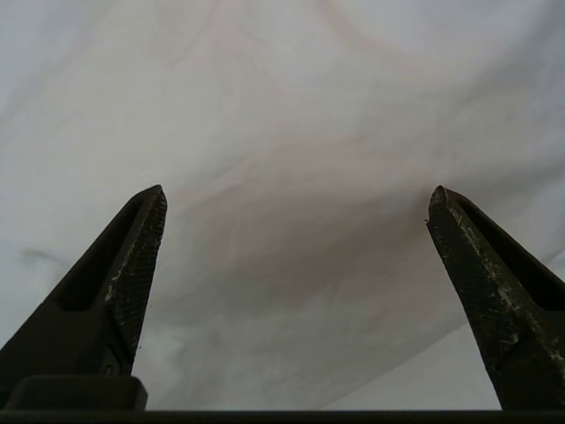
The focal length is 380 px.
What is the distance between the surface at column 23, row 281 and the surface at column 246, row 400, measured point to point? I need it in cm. Approximately 12.2 centimetres.
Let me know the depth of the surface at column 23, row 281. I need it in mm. It's 175 millimetres away.
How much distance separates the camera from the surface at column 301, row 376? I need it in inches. It's 7.5 inches away.
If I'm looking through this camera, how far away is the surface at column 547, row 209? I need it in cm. It's 19.8 centimetres away.
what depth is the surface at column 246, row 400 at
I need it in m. Depth: 0.192 metres.
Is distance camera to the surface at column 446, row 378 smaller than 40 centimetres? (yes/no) Yes
